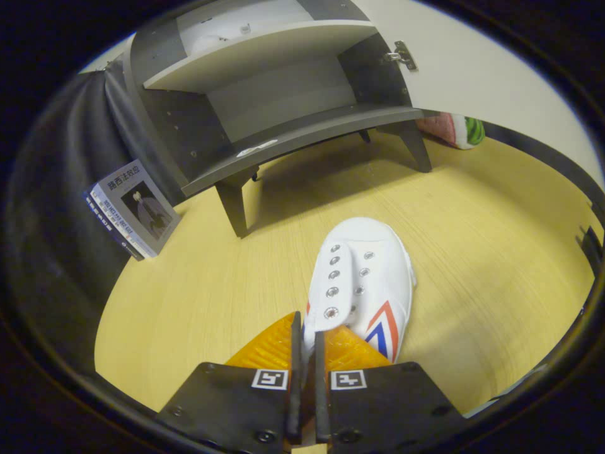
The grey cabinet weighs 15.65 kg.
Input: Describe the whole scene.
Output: A gripper with black jaws and orange pads is holding or touching a white lace-up style shoe on a light wood-coloured surface. Behind it stands a grey open cabinet on angled legs, with a book propped up to its left. A red and green item sits in the background on the right.
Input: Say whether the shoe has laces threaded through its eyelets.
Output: No, the eyelets are empty.
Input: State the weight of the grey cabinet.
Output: The grey cabinet weighs 15.65 kg.
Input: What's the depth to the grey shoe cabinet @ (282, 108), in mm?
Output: 426
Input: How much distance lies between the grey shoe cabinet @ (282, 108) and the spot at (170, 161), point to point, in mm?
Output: 342
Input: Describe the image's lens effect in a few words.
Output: Wide fisheye view with dark edges.
